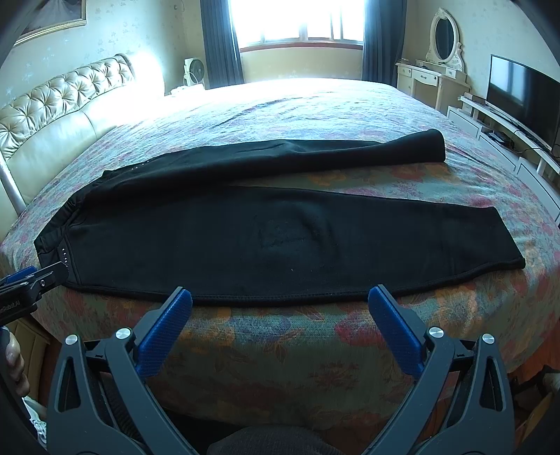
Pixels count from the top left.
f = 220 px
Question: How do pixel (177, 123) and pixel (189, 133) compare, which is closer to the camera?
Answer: pixel (189, 133)

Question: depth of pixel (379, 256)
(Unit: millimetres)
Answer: 206 mm

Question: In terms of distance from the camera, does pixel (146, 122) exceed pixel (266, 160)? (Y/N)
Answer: Y

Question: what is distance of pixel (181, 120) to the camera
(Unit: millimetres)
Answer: 650 mm

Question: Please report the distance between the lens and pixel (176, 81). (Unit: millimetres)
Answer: 1941 mm

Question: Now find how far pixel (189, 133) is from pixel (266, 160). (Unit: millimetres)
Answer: 345 mm

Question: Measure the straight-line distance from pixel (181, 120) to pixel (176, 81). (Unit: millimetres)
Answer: 2121 mm

